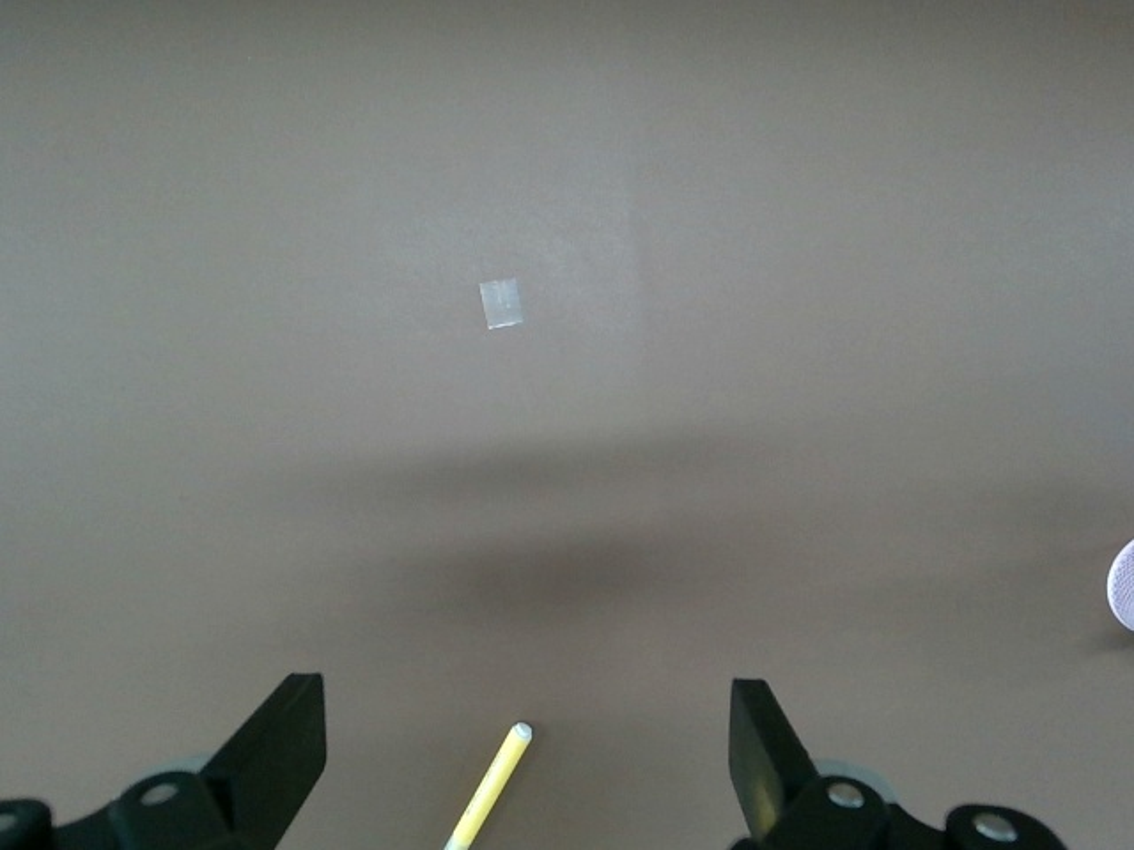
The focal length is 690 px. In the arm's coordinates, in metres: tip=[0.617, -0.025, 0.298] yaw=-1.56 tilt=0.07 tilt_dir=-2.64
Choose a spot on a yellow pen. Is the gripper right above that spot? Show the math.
Yellow pen: pixel (486, 788)
Where the gripper would land: (542, 457)
Error right in the image ≈ -0.047 m
Error up in the image ≈ -0.236 m
Image right, in the arm's axes = (cos(yaw), sin(yaw)) = (cos(-1.56), sin(-1.56)) = (0.011, -1.000)
Image up, in the arm's axes = (-sin(yaw), cos(yaw)) = (1.000, 0.011)
Move = error right × image right + error up × image up = -0.047 × (0.011, -1.000) + (-0.236) × (1.000, 0.011) = (-0.237, 0.044) m
New position = tip + move = (0.617, -0.025) + (-0.237, 0.044) = (0.380, 0.019) m
Distance to move = √((-0.237)² + 0.044²) = 0.241 m
Lined up (within 0.02 m)? 0.241 ≥ 0.02, so no
